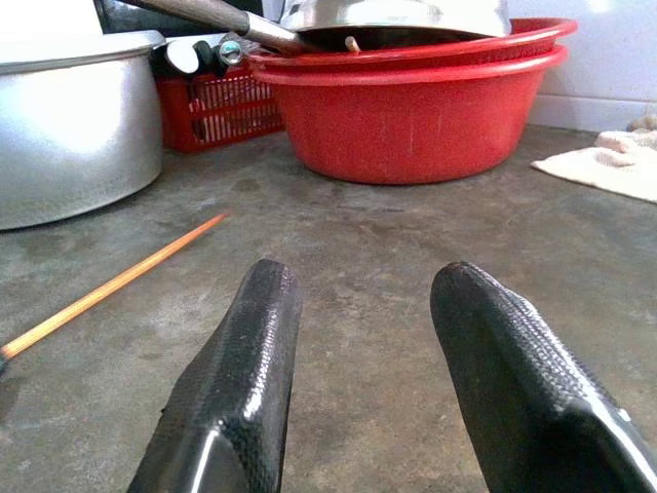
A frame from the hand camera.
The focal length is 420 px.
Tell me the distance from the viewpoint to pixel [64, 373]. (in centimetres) 18.1 cm
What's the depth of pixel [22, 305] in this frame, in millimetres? 231 mm
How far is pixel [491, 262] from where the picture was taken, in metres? 0.237 m
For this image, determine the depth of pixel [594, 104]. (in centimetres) 43.2 cm
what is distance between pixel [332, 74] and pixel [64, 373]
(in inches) 9.3 in
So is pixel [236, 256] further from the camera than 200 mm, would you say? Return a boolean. True
